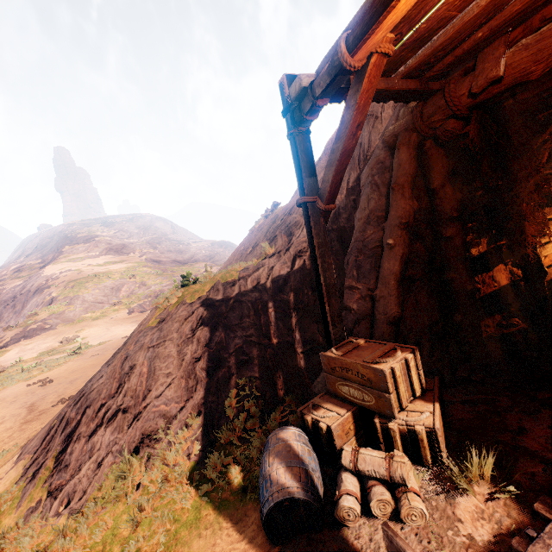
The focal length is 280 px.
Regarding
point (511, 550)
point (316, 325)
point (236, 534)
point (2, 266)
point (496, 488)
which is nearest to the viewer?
point (511, 550)

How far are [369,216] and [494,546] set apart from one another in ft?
14.4

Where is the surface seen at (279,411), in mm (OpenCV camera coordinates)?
(65, 2273, 4617)

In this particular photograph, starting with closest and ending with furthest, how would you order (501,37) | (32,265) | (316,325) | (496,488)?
(496,488), (501,37), (316,325), (32,265)

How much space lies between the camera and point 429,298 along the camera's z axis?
480 cm

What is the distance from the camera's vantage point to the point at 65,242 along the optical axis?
6250cm

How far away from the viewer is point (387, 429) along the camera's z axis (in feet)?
10.4

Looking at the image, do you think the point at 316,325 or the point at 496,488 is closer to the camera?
the point at 496,488

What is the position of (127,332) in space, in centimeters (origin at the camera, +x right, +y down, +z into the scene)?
(-1140, 433, 2114)

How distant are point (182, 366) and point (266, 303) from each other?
210cm

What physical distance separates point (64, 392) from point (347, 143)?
1244 centimetres

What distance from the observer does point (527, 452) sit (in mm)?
2865

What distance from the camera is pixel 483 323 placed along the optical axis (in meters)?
5.81

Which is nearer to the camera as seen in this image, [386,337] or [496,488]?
[496,488]

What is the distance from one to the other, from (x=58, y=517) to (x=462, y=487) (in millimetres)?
5316

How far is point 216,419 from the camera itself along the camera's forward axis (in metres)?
4.67

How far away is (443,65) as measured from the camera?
3596 mm

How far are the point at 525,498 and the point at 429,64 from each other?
15.7ft

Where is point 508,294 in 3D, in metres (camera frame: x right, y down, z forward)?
(5.64, 0.45, 6.69)

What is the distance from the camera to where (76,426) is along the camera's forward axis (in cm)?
496

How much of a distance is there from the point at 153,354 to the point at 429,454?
4.84 m

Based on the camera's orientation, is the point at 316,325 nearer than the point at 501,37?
No

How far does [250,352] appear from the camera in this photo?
534 cm
